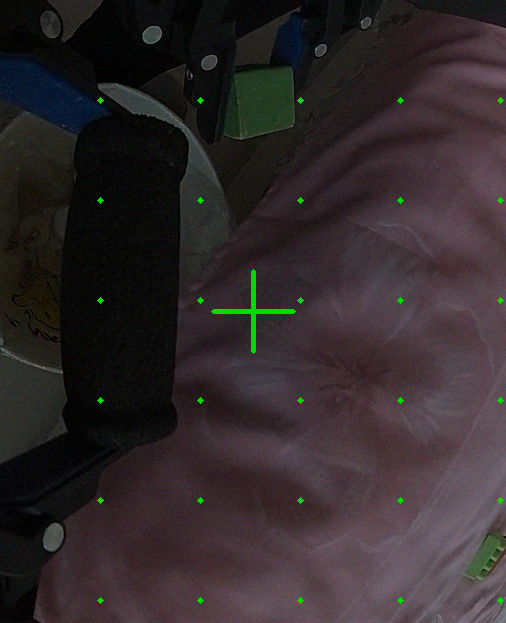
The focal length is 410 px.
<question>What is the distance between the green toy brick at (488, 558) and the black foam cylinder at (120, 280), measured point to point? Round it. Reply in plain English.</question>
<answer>Going straight from the green toy brick at (488, 558) to the black foam cylinder at (120, 280) covers 0.36 meters.</answer>
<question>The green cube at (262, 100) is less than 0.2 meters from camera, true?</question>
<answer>Yes</answer>
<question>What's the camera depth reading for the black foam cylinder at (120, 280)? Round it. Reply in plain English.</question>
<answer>The distance between the lens and the black foam cylinder at (120, 280) is 0.09 meters.</answer>
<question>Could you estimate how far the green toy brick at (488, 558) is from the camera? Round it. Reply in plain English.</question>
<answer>Relative to the camera, the green toy brick at (488, 558) sits at a depth of 0.26 meters.</answer>
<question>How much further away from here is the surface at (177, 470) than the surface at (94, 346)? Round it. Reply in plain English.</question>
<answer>Compared with the surface at (94, 346), the surface at (177, 470) is farther from the lens by 0.09 meters.</answer>
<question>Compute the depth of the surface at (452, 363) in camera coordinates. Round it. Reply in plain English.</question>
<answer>The surface at (452, 363) is at a depth of 0.17 meters.</answer>
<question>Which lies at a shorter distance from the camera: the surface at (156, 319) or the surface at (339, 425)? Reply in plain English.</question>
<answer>Of the surface at (156, 319) and the surface at (339, 425), the shallower in depth is the surface at (156, 319).</answer>
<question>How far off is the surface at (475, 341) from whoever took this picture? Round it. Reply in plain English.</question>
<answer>The distance between the lens and the surface at (475, 341) is 0.18 meters.</answer>
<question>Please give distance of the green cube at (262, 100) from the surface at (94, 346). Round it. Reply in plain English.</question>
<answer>Measured in 3D, the distance from the green cube at (262, 100) to the surface at (94, 346) is 0.12 meters.</answer>
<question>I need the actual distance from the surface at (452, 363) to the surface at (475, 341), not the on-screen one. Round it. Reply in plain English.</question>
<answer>From the surface at (452, 363) to the surface at (475, 341) it is 0.02 meters.</answer>
